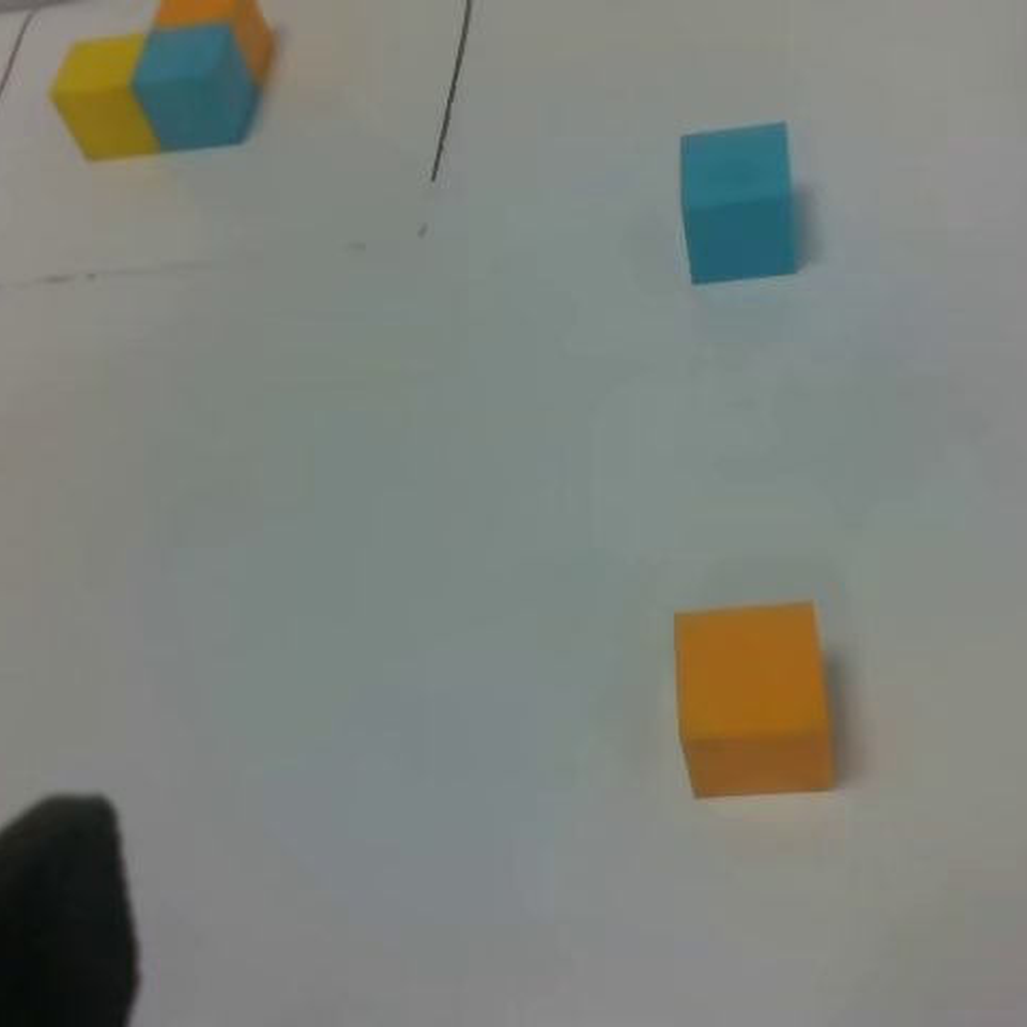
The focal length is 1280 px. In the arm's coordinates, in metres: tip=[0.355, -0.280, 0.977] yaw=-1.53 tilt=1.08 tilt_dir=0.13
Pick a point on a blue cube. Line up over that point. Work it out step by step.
Blue cube: at (734, 204)
Where the gripper would land: below the image
Gap right in the image ~ 0.040 m
Gap up in the image ~ 0.334 m
Image right, in the arm's axes = (cos(yaw), sin(yaw)) = (cos(-1.53), sin(-1.53)) = (0.041, -0.999)
Image up, in the arm's axes = (-sin(yaw), cos(yaw)) = (0.999, 0.041)
Move = gap right * image right + gap up * image up = 0.040 * (0.041, -0.999) + 0.334 * (0.999, 0.041) = (0.335, -0.026) m
Target = tip + move = (0.355, -0.280) + (0.335, -0.026) = (0.690, -0.306) m
Distance to move = sqrt(0.335**2 + (-0.026)**2) = 0.336 m
Already lined up (within 0.02 m)? 0.336 >= 0.02, so no
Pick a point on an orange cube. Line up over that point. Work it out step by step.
Orange cube: at (752, 698)
Where the gripper would land: below the image
Gap right in the image ~ 0.023 m
Gap up in the image ~ 0.133 m
Image right, in the arm's axes = (cos(yaw), sin(yaw)) = (cos(-1.53), sin(-1.53)) = (0.041, -0.999)
Image up, in the arm's axes = (-sin(yaw), cos(yaw)) = (0.999, 0.041)
Move = gap right * image right + gap up * image up = 0.023 * (0.041, -0.999) + 0.133 * (0.999, 0.041) = (0.134, -0.018) m
Target = tip + move = (0.355, -0.280) + (0.134, -0.018) = (0.489, -0.298) m
Distance to move = sqrt(0.134**2 + (-0.018)**2) = 0.135 m
Already lined up (within 0.02 m)? 0.135 >= 0.02, so no
